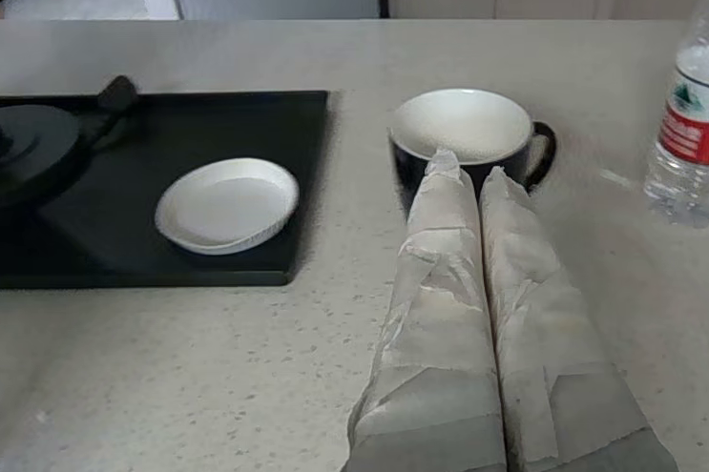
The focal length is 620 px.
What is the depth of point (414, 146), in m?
0.44
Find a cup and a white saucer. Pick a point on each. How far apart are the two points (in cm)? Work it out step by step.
Cup: pixel (465, 120), depth ≈ 44.7 cm
White saucer: pixel (227, 206), depth ≈ 47.1 cm
Gap in the image plane ≈ 19.0 cm
Depth gap = 47.1 - 44.7 = 2.4 cm
Distance = sqrt(gap in the image plane^2 + depth gap^2) = sqrt(19.0^2 + 2.4^2) = 19.2 cm
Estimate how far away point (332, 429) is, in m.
0.34
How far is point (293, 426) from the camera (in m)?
0.34
